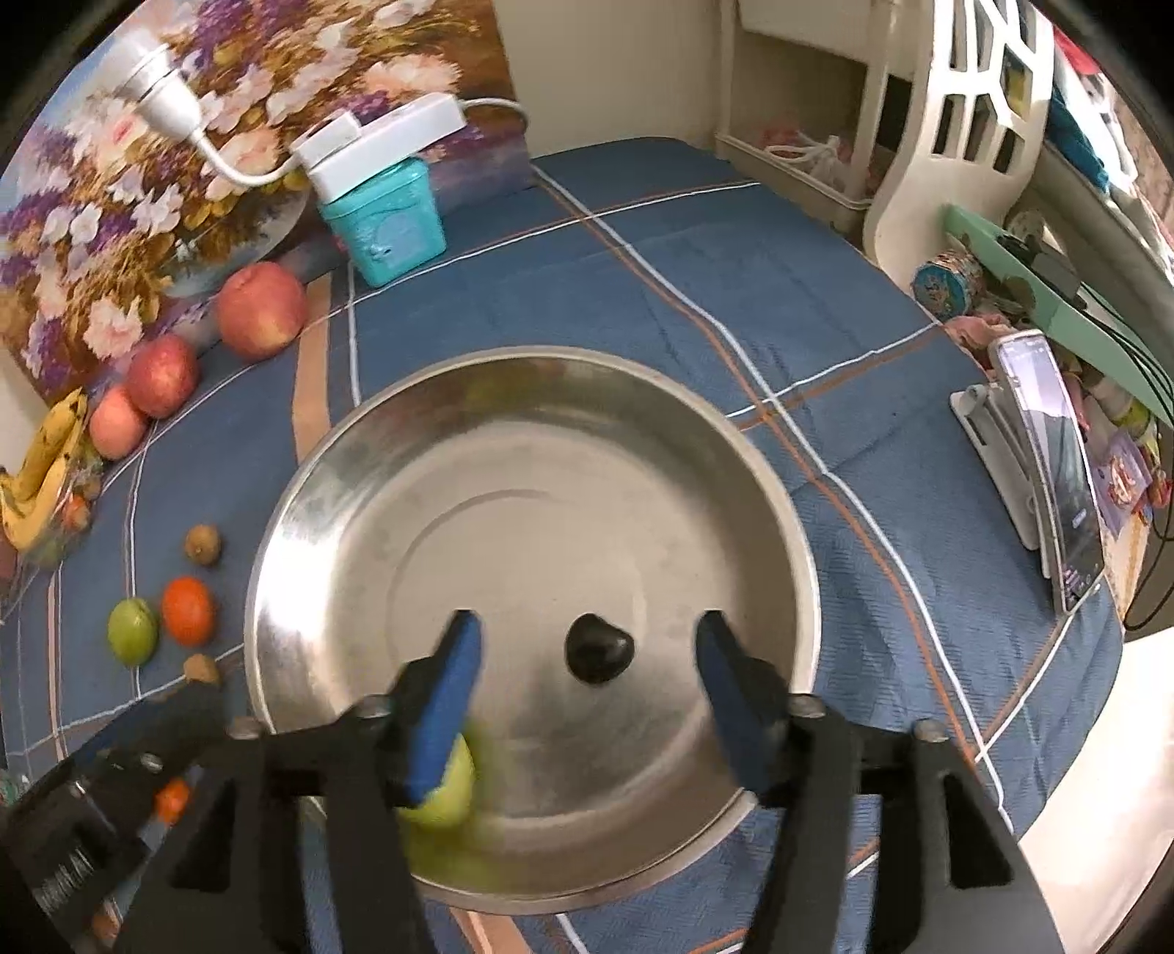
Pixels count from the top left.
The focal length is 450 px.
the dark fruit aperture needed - 0.024 m
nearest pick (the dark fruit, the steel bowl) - the dark fruit
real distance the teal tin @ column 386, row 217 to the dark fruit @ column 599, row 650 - 0.299 m
